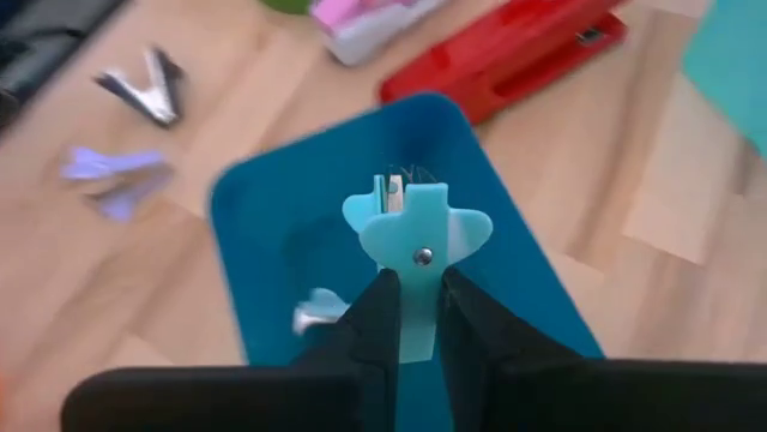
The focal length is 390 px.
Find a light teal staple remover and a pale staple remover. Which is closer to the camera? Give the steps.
Light teal staple remover: pixel (417, 244), depth ≈ 9.4 cm
Pale staple remover: pixel (314, 313), depth ≈ 20.7 cm
Depths: 9.4 < 20.7
Closer to the camera: light teal staple remover
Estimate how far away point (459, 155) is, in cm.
19.3
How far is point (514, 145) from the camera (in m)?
0.25
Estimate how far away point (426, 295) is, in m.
0.10
